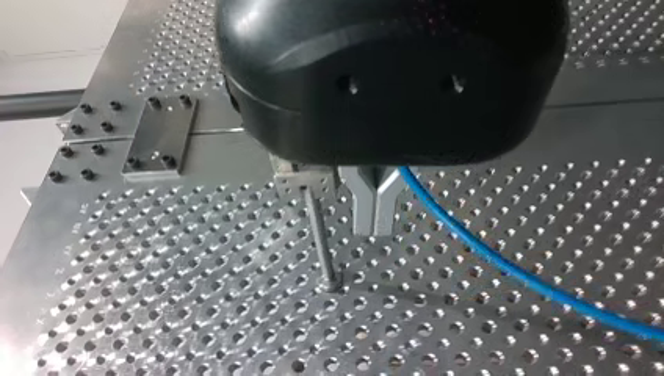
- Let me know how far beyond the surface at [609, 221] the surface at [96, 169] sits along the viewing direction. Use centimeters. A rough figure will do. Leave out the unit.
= 8
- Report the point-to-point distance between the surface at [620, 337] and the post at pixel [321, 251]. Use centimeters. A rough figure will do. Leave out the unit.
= 19
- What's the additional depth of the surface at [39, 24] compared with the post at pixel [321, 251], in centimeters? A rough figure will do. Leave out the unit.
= 134
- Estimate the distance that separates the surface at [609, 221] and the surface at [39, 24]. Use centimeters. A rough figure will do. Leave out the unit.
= 189
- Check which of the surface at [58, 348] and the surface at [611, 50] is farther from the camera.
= surface at [611, 50]
